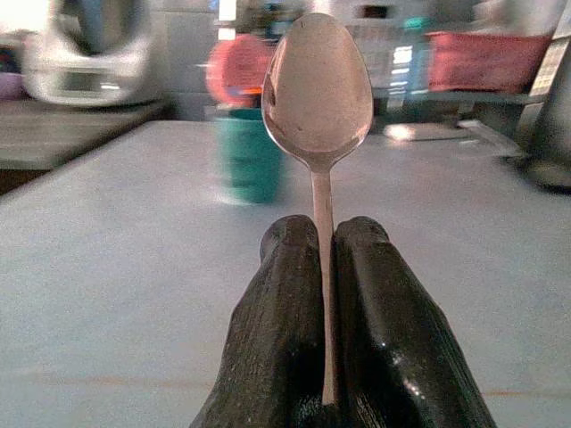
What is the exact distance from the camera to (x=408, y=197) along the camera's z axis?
0.433m

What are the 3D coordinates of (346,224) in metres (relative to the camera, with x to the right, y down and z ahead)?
(0.016, 0.004, 0.094)

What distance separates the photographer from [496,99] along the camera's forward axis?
82.2cm

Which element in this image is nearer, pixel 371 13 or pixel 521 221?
pixel 521 221

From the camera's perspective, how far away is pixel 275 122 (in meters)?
0.129

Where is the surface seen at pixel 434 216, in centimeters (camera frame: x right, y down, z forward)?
(16.0, 0.7, 38.6)

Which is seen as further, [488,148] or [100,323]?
[488,148]

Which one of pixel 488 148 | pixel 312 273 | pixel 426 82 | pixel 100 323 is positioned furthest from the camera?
pixel 426 82

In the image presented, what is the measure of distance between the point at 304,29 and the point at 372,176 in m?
0.384

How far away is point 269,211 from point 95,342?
0.207 meters

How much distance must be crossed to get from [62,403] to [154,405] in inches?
1.69

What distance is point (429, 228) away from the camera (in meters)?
0.358

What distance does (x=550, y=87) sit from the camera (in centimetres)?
77.7

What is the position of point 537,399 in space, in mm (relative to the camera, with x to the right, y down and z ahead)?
(128, 96, 183)

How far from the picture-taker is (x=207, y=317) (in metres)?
0.228

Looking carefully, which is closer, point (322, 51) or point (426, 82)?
point (322, 51)

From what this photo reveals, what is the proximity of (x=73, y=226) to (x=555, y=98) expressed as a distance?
3.037 ft

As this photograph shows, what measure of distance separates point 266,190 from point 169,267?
0.134 meters

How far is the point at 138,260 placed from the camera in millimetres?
282

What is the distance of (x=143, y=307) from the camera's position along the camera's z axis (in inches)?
9.23

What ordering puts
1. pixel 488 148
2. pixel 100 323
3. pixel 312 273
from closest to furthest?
pixel 312 273 → pixel 100 323 → pixel 488 148

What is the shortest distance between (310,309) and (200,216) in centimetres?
31.1

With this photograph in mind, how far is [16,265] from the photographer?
27.0 cm
